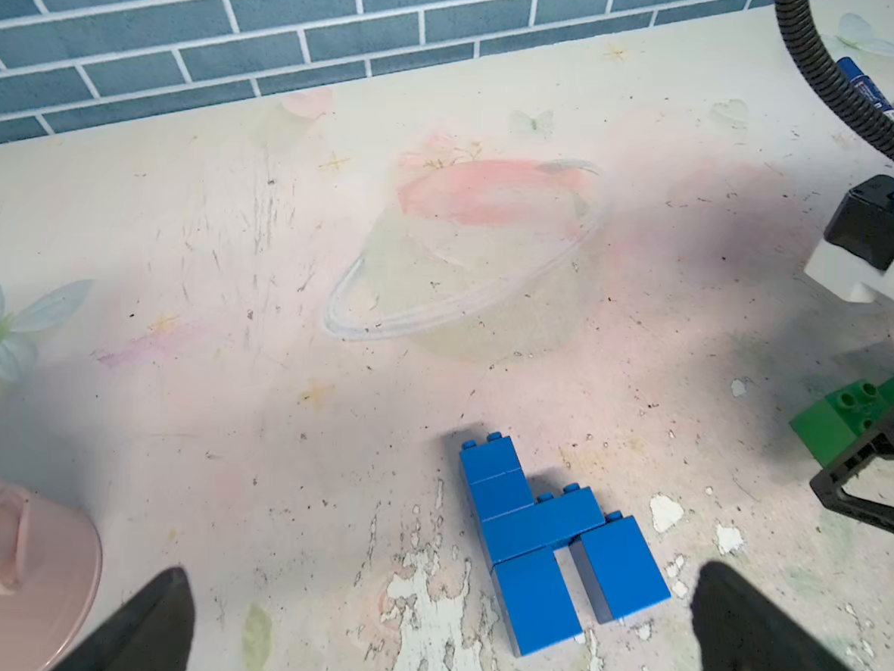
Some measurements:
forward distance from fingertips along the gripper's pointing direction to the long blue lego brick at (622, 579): 10.4 centimeters.
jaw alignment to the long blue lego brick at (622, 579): Right: 9.1 centimeters, down: 15.4 centimeters.
